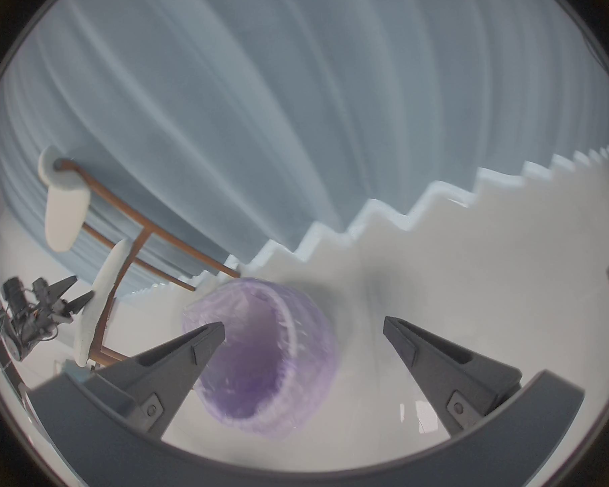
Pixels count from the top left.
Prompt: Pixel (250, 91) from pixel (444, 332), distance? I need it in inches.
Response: ~22.9 in

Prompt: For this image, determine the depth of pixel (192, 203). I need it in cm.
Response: ~44.1 cm

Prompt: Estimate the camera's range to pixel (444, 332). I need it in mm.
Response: ~276 mm

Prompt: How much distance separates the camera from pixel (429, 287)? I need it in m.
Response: ~0.340 m

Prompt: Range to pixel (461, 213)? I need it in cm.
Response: ~36.3 cm

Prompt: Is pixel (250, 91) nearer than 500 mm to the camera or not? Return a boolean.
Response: true

